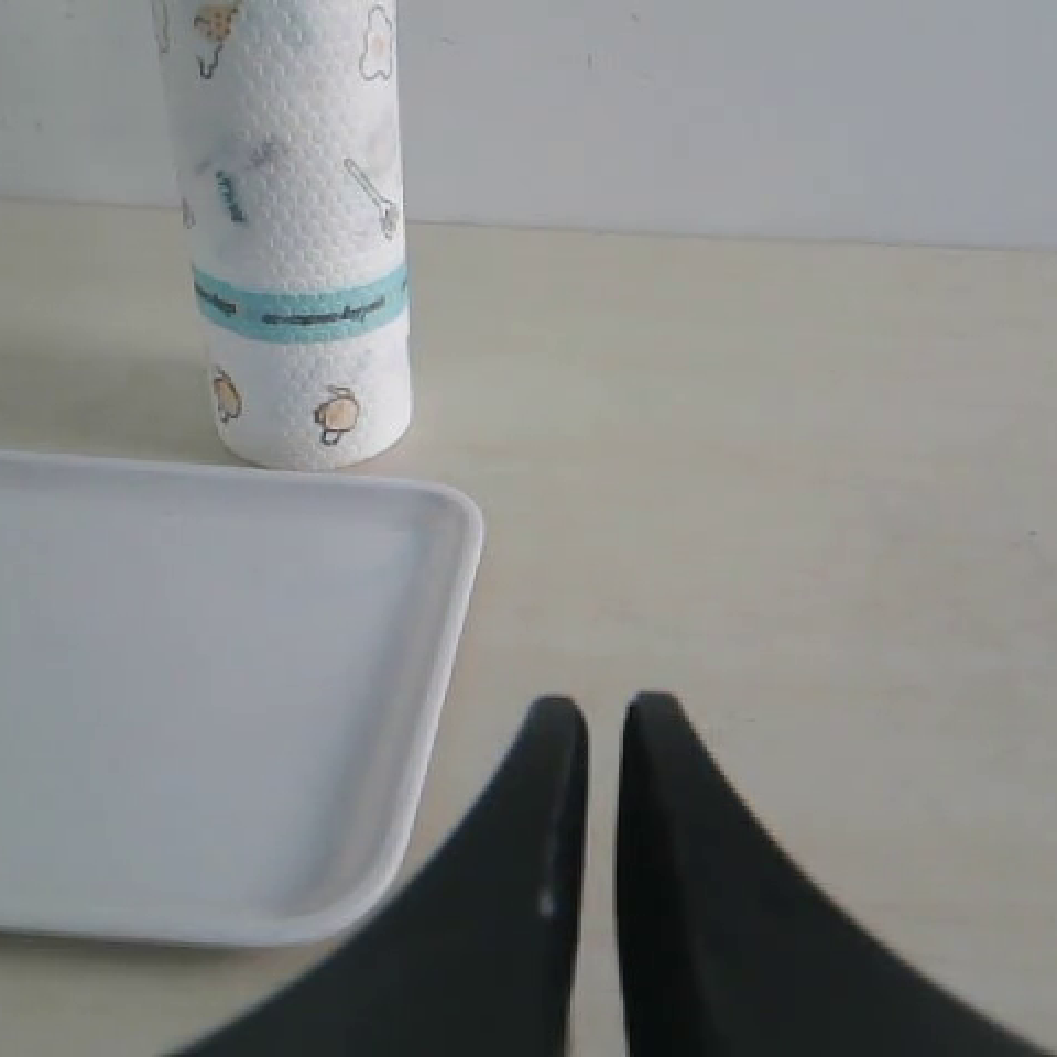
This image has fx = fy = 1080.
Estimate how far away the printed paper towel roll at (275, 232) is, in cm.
39.0
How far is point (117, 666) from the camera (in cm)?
35.4
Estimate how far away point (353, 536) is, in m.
0.41
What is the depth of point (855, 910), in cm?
29.3
